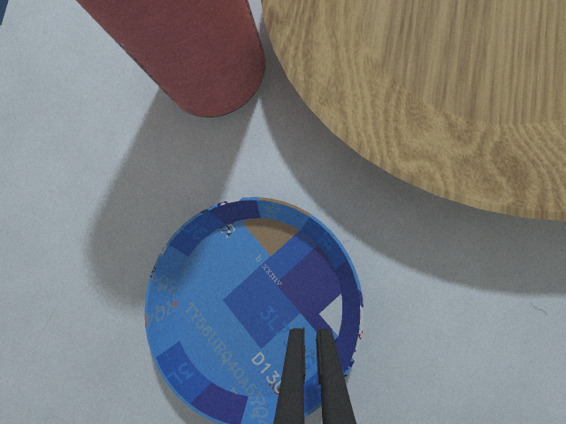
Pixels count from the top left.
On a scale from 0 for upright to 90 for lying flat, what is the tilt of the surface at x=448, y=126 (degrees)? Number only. 62
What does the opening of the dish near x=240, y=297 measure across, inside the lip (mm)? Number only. 109
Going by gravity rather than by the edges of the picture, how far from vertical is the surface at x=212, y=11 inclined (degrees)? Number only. 0
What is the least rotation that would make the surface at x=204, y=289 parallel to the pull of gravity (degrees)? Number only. 90
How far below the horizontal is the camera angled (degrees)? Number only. 77
